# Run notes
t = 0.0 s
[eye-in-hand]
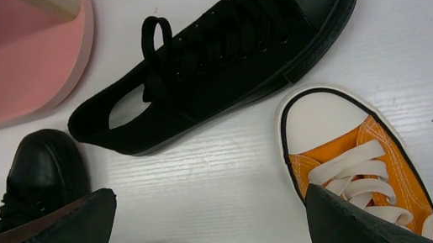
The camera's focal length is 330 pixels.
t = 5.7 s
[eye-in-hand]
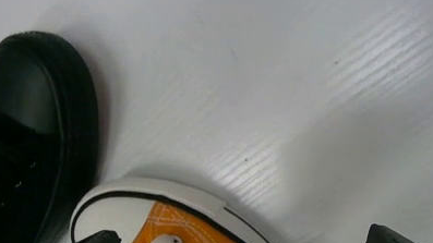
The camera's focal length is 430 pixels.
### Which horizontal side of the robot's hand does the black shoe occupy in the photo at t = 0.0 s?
Right.

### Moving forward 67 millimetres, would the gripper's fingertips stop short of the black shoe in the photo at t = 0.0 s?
Yes.

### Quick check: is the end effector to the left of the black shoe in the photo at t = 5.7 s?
No.

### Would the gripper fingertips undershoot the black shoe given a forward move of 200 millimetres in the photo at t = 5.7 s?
No.

